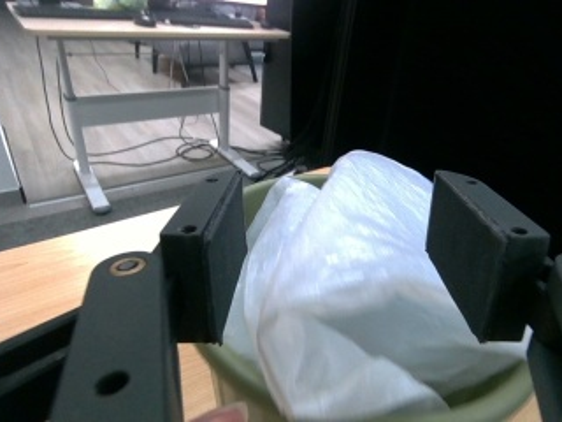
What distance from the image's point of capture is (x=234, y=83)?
3.61m

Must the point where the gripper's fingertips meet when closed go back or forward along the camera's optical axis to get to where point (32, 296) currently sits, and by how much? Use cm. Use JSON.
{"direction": "forward", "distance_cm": 34.6}

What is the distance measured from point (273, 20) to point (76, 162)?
1.20 metres

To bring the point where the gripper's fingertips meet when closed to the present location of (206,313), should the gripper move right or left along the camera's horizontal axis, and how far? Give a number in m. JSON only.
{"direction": "left", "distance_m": 0.031}

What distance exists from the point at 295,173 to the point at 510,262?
2042mm

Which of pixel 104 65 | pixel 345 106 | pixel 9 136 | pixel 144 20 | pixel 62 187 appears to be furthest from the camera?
pixel 104 65

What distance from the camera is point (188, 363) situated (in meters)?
0.39

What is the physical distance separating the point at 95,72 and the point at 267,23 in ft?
7.13

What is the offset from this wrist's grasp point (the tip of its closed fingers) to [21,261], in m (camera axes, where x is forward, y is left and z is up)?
(0.395, 0.335, -0.067)

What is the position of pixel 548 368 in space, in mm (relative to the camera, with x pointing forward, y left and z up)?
(66, -50, -29)

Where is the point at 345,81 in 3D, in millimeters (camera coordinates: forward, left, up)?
(1600, -275, 549)

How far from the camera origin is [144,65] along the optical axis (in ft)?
12.46

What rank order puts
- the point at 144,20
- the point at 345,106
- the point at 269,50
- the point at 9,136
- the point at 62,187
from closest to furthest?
the point at 144,20, the point at 345,106, the point at 62,187, the point at 269,50, the point at 9,136

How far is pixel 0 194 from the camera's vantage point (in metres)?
1.65

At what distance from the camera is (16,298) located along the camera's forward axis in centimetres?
45.0

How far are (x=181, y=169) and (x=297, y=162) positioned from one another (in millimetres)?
631

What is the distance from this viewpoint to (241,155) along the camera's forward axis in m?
2.29

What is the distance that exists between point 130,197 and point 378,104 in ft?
3.94

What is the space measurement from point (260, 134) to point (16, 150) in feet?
4.41

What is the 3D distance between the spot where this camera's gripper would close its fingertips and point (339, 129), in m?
1.67

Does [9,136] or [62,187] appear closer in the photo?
[62,187]

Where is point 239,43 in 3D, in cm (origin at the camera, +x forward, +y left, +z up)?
(346.9, 36.2, 151.1)

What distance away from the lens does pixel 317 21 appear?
1.66 m

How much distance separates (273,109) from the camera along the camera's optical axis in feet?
7.16

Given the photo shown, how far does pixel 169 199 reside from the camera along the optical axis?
6.003 ft

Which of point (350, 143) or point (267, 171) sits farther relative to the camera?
point (267, 171)

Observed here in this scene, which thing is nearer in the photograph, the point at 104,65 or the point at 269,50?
the point at 269,50
